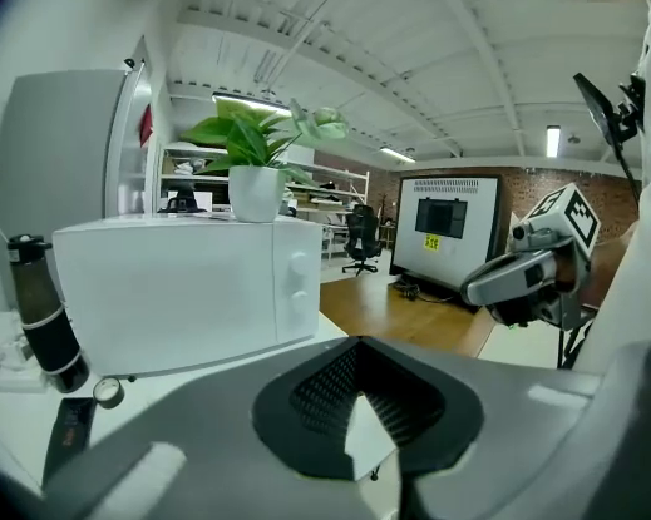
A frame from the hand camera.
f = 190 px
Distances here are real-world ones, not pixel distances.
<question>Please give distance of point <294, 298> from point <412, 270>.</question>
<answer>58.7cm</answer>
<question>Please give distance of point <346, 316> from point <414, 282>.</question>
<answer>41.8cm</answer>
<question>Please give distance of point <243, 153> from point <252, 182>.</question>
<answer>4.5cm</answer>
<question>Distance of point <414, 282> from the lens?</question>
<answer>79.6cm</answer>
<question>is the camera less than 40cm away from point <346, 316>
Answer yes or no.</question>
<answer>no</answer>
